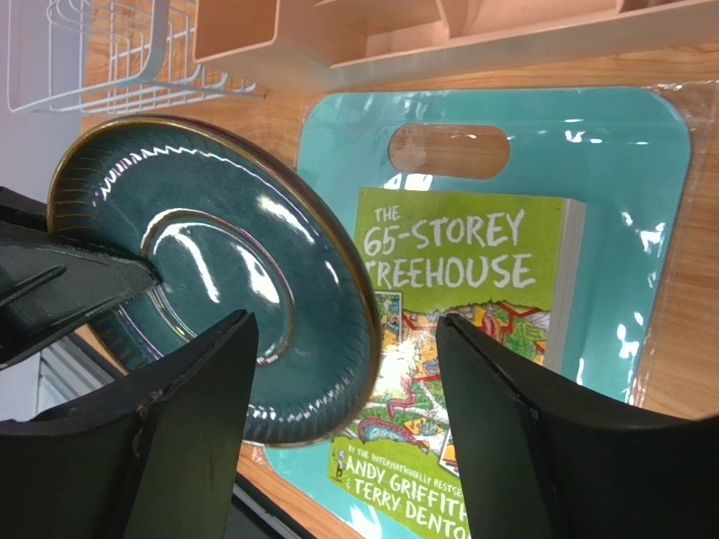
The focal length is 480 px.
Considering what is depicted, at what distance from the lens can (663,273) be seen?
0.224m

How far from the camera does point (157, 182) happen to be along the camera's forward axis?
163mm

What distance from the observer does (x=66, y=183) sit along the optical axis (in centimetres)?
17.5

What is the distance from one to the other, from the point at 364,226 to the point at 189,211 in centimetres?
15.0

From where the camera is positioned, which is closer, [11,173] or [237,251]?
[237,251]

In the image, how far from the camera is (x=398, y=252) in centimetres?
28.6

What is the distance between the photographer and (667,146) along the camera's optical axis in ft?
0.725

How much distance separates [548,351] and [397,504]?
13.3 centimetres

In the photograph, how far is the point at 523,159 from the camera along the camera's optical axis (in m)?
0.263

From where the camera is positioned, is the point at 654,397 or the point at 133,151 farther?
the point at 654,397

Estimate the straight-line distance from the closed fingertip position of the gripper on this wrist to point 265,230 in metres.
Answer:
0.038

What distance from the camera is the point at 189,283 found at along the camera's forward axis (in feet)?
0.602

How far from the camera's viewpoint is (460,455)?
0.390 ft

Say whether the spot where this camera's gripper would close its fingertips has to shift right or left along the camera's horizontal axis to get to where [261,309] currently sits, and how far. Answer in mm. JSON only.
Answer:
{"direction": "left", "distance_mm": 30}

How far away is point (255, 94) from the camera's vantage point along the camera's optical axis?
0.407 m

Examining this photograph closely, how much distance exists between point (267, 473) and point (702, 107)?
0.383 metres

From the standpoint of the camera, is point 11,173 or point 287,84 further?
point 11,173

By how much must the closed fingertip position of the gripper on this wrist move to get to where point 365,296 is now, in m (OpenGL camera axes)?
(0.007, 0.009, 0.011)

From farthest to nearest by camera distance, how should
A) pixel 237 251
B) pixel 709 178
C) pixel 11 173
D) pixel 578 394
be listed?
pixel 11 173 > pixel 709 178 > pixel 237 251 > pixel 578 394

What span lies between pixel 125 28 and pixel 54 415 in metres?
0.622

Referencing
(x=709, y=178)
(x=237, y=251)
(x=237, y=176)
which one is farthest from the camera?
(x=709, y=178)

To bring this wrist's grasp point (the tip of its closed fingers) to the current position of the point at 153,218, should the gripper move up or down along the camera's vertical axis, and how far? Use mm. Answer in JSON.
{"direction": "up", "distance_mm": 36}

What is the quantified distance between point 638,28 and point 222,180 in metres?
0.182

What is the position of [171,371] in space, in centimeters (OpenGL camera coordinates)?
(-3.8, -2.1, -9.6)

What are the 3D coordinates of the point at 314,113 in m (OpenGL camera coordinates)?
(-0.034, 0.118, -0.362)

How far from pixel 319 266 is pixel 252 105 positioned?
0.312 m

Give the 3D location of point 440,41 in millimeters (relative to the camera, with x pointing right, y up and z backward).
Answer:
(46, 132, -278)
